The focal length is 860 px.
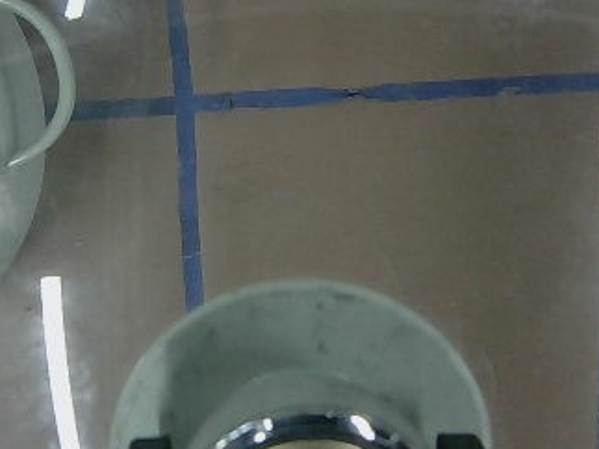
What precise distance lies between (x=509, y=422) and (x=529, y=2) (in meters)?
0.240

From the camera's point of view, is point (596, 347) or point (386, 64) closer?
point (386, 64)

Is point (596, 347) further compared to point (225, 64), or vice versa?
point (596, 347)

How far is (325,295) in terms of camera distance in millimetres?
152

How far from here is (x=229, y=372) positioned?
150 mm

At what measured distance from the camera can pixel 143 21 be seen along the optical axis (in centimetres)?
44.5

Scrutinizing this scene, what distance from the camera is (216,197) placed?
18.50 inches

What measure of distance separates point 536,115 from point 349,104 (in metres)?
0.104

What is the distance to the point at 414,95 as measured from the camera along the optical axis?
46.8cm

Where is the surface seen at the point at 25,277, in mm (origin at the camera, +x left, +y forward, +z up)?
(152, 468, -29)

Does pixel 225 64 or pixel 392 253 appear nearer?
pixel 225 64

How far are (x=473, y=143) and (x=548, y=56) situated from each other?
6.2cm

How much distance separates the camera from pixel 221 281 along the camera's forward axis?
0.481 meters

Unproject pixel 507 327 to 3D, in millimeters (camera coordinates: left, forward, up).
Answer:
(-118, 503, -58)

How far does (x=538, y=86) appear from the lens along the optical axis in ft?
1.555

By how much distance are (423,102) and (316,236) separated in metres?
0.094

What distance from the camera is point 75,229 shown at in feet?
1.528

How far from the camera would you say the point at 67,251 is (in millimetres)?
468

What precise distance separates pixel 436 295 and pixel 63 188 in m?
0.217

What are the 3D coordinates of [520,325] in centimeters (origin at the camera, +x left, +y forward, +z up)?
(-12.6, 50.4, -5.7)

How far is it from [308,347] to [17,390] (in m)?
0.377
